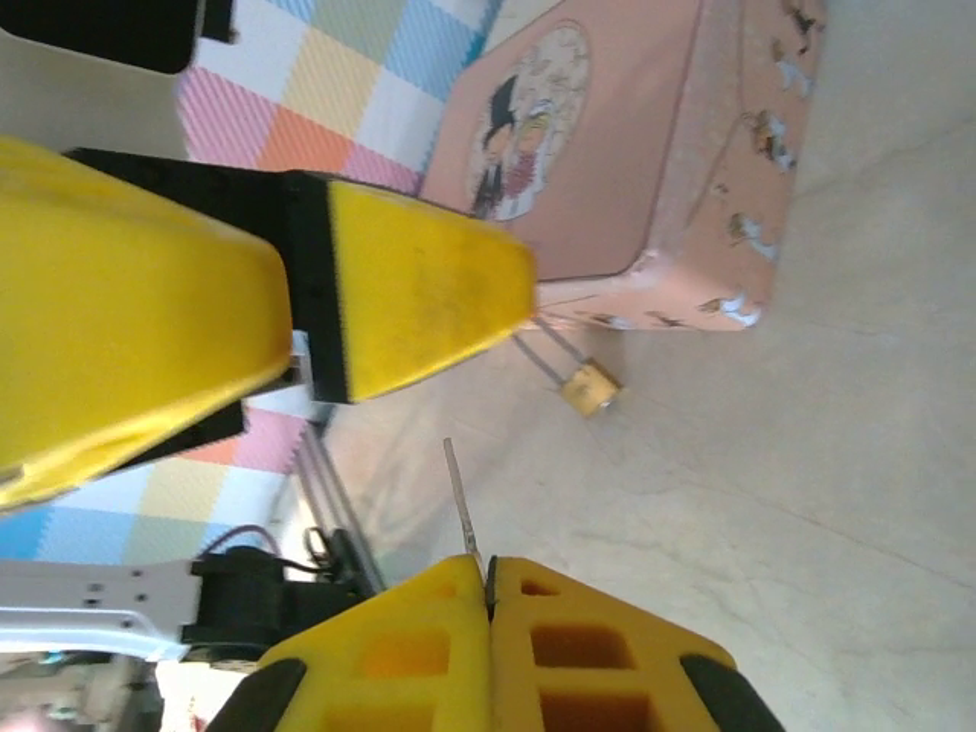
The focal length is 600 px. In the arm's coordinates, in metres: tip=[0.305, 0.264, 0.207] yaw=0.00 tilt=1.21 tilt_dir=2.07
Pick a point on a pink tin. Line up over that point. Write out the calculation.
Pink tin: pixel (656, 153)
Spot straight below the gripper: (955, 646)
Gap right in the picture ≈ -0.016 m
Gap up in the picture ≈ 0.185 m
Picture right, in the arm's axes = (cos(yaw), sin(yaw)) = (cos(0.00), sin(0.00)) = (1.000, 0.000)
Picture up, in the arm's axes = (-sin(yaw), cos(yaw)) = (0.000, 1.000)
Move = gap right × picture right + gap up × picture up = -0.016 × (1.000, 0.000) + 0.185 × (0.000, 1.000) = (-0.016, 0.185) m
Target = tip + move = (0.305, 0.264) + (-0.016, 0.185) = (0.289, 0.449) m
Distance to move = √((-0.016)² + 0.185²) = 0.186 m
Lined up already (within 0.02 m)? 0.186 ≥ 0.02, so no
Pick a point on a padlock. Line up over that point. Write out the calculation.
Padlock: pixel (587, 386)
Spot straight below the gripper: (955, 646)
Gap right in the picture ≈ -0.128 m
Gap up in the picture ≈ 0.144 m
Picture right, in the arm's axes = (cos(yaw), sin(yaw)) = (cos(0.00), sin(0.00)) = (1.000, 0.000)
Picture up, in the arm's axes = (-sin(yaw), cos(yaw)) = (0.000, 1.000)
Move = gap right × picture right + gap up × picture up = -0.128 × (1.000, 0.000) + 0.144 × (0.000, 1.000) = (-0.128, 0.144) m
Target = tip + move = (0.305, 0.264) + (-0.128, 0.144) = (0.177, 0.408) m
Distance to move = √((-0.128)² + 0.144²) = 0.193 m
Lined up already (within 0.02 m)? 0.193 ≥ 0.02, so no
